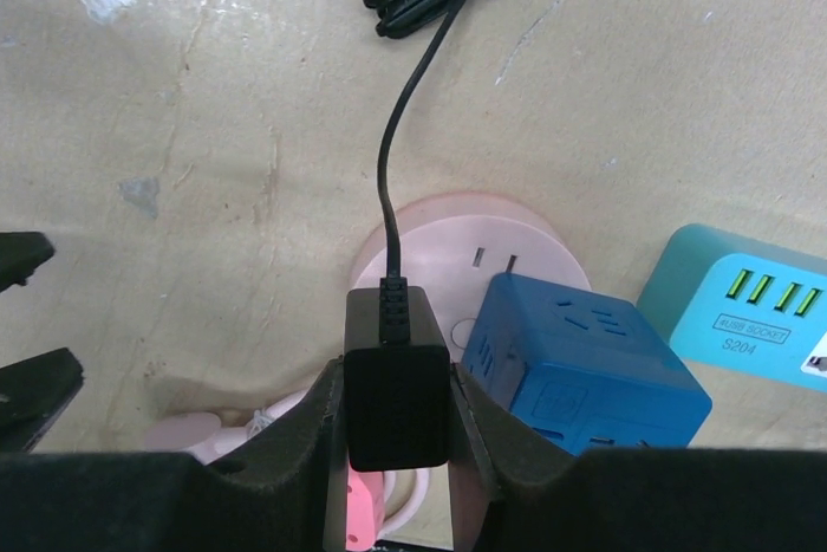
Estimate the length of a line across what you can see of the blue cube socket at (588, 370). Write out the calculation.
True size: about 8.2 cm
Edges: (485, 301), (690, 438)
Apparent size = sqrt((690 - 485)^2 + (438 - 301)^2) = 247 px
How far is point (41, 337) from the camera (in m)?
0.236
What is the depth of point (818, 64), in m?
0.189
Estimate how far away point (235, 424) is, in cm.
25.7
